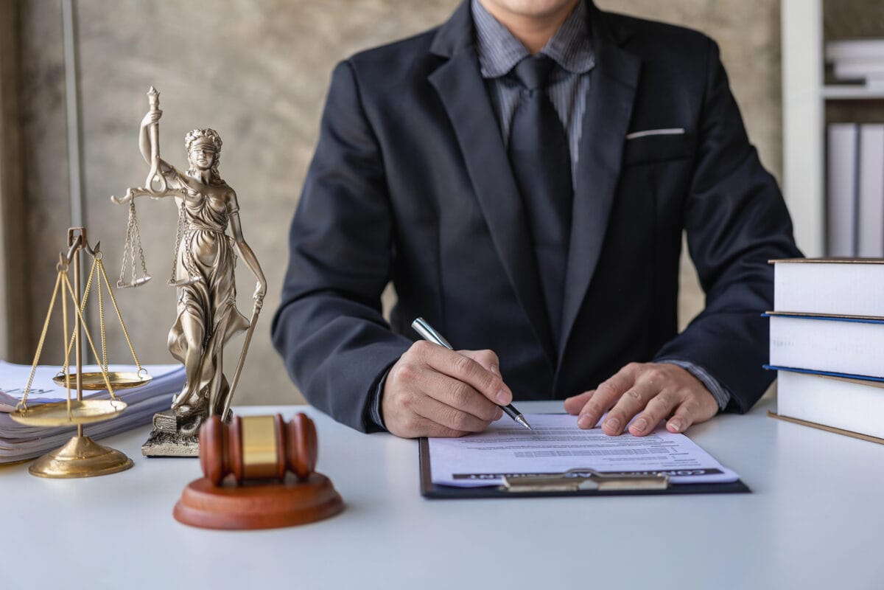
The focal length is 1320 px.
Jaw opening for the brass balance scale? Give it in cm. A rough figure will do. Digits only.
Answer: 9
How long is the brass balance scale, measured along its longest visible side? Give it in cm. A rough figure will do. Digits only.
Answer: 18
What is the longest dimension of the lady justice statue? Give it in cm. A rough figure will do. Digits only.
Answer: 28
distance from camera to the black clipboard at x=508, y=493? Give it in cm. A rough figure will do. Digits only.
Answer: 92
